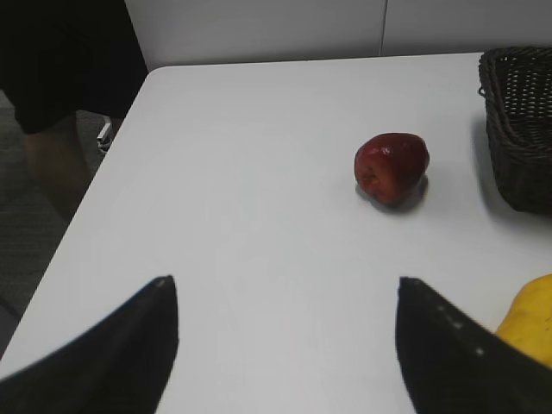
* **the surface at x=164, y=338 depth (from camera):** 10.7 cm
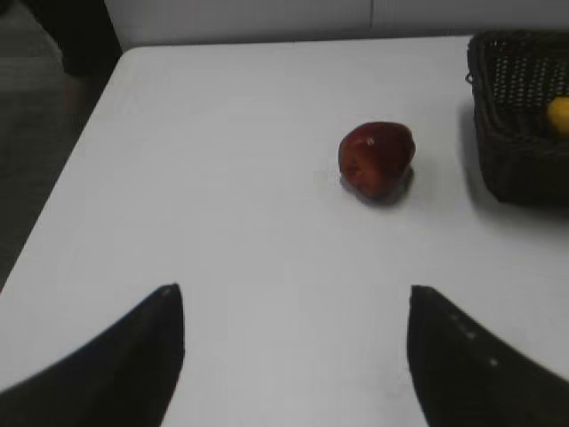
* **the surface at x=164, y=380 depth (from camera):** 10.5 cm
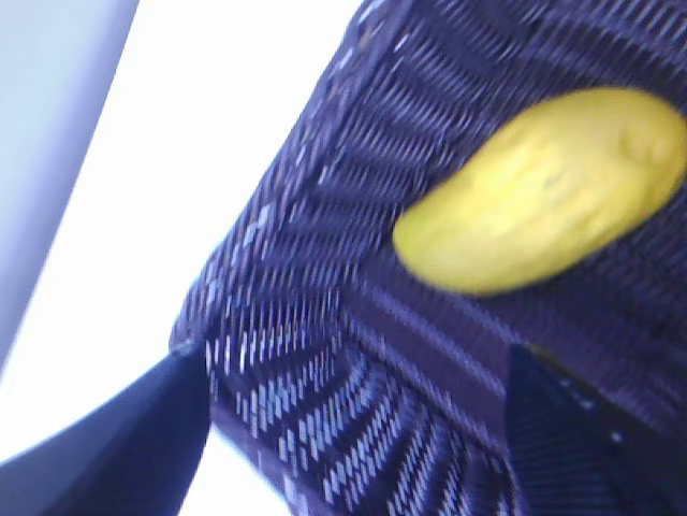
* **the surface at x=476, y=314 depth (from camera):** 27.9 cm
